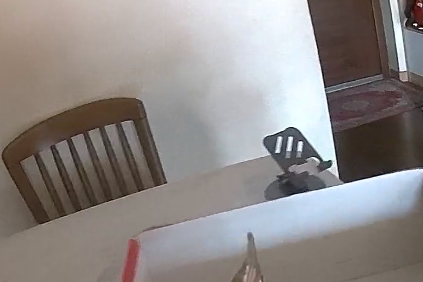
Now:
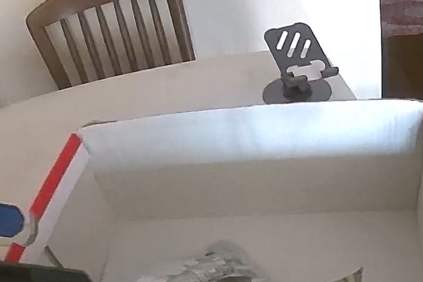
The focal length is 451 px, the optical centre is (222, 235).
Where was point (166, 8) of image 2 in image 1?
[135, 135]
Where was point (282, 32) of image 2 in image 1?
[277, 137]
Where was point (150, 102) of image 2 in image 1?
[162, 217]
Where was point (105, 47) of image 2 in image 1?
[78, 178]
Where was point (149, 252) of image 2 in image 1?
out of view
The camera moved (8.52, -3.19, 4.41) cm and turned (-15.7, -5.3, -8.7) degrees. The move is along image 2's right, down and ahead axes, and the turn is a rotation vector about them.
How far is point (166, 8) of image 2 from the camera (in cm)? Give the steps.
Same point in image 1: (135, 135)
Lens distortion: too large to triangulate
Estimated depth ≈ 111.2 cm
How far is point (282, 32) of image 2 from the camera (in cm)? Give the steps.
Same point in image 1: (277, 137)
Lens distortion: too large to triangulate
Estimated depth ≈ 46.7 cm
